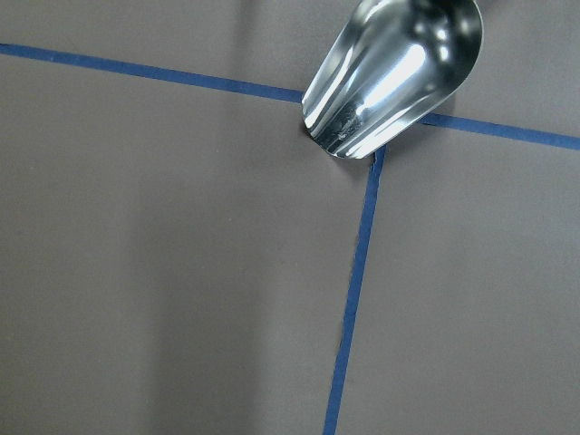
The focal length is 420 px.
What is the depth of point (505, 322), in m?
0.350
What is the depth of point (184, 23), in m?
0.356
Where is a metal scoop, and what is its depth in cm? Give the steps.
Location: (399, 64)
Edges: (337, 37), (442, 102)
Apparent size = √((442 - 337)² + (102 - 37)²) = 123 px
Physical size ≈ 9.5 cm
Depth = focal length × physical size / apparent size = 420 × 9.5 / 123 = 32.4 cm
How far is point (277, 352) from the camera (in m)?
0.355
